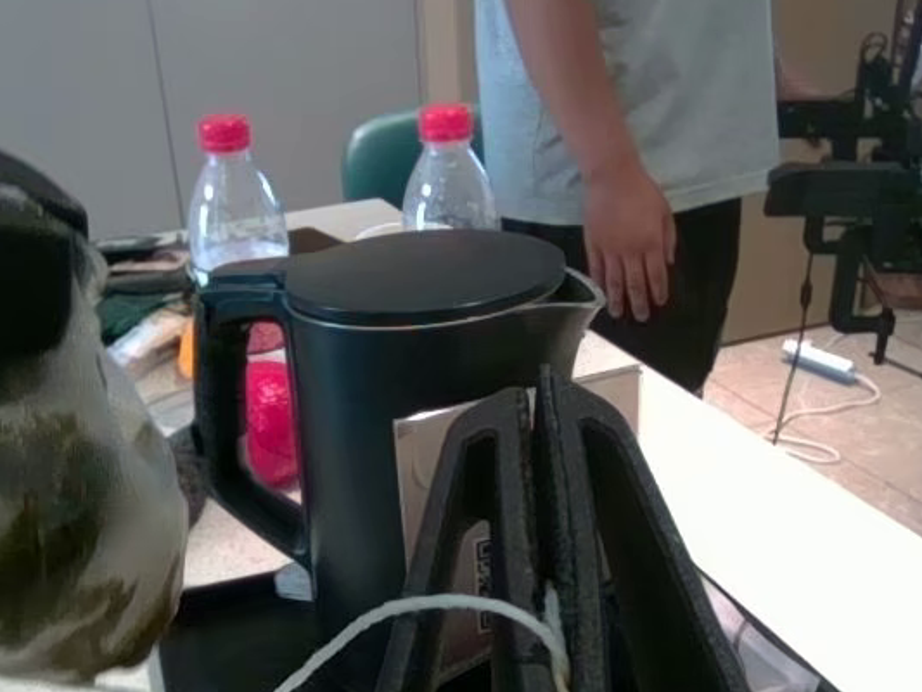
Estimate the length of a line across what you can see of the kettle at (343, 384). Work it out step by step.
Real span: about 17.9 cm
Opposite edges: (241, 519), (459, 231)
Span in pixels = sqrt((459 - 241)^2 + (519 - 231)^2) = 361 px
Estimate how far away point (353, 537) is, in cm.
47.3
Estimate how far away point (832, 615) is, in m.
0.551
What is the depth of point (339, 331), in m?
0.433
